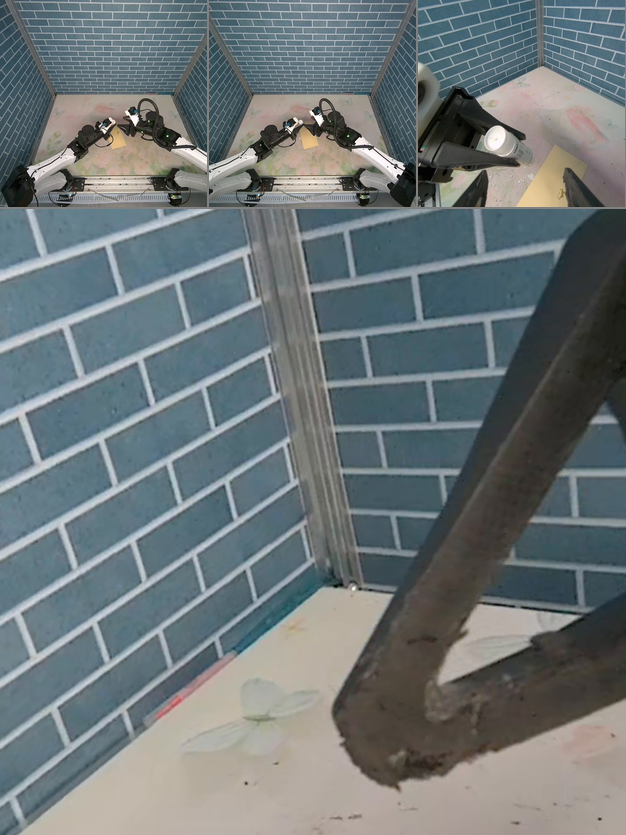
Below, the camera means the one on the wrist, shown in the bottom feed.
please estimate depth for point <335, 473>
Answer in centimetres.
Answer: 88.0 centimetres.
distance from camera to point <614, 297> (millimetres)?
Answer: Maybe 120 millimetres.
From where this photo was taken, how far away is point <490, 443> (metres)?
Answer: Close to 0.120 metres.
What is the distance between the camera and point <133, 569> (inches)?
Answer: Roughly 28.2 inches.
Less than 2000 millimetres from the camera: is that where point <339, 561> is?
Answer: yes
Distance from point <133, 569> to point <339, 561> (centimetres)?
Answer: roughly 25.8 centimetres
